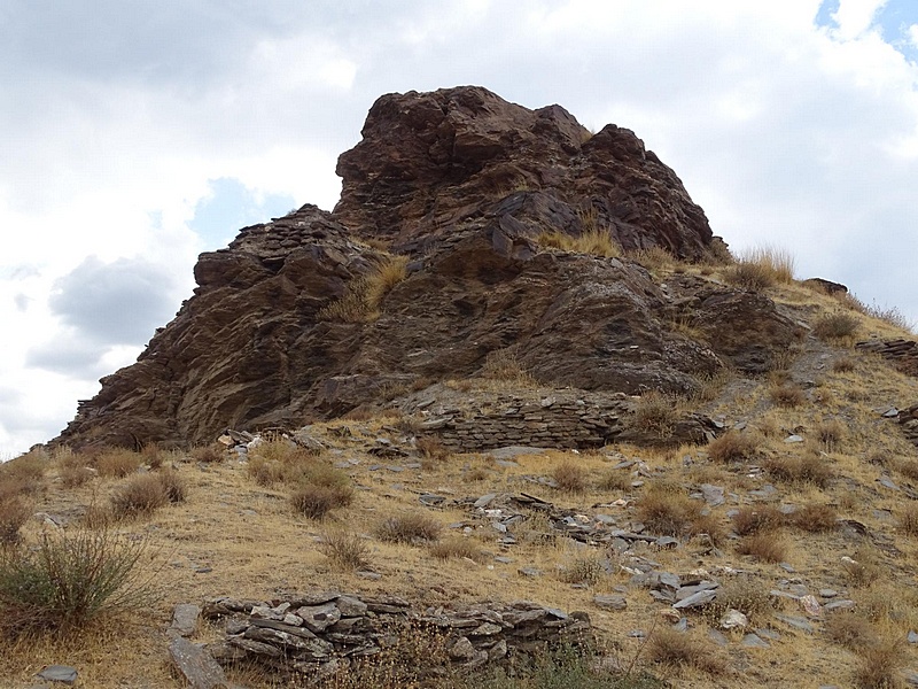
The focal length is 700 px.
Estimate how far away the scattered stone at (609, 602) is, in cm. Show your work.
Opposite edges: (593, 602), (626, 602)
Real size ≈ 33.7 cm
Size in the image = 626 − 593 = 33 px
Depth = focal length × real size / size in the image = 700 × 33.7 / 33 = 714.8 cm
